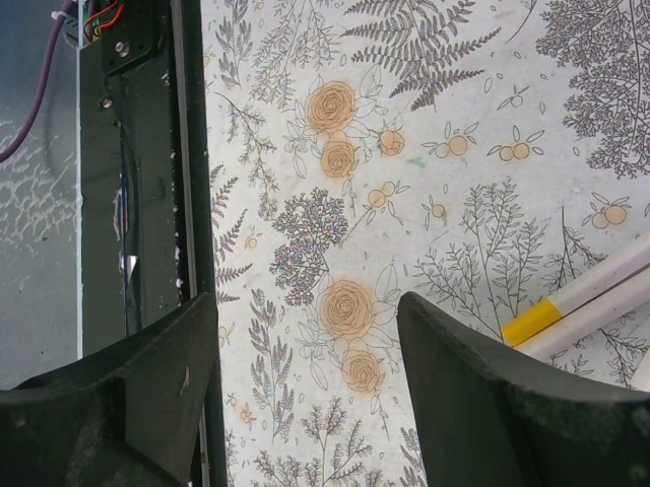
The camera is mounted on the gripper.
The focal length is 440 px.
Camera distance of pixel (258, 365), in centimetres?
32.0 centimetres

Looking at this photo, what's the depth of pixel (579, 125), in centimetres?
25.3 centimetres

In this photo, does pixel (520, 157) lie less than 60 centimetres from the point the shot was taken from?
yes

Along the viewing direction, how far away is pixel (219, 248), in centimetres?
34.9 centimetres

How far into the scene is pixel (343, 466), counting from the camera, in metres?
0.283 metres

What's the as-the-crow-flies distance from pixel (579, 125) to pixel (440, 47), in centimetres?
10.1 centimetres

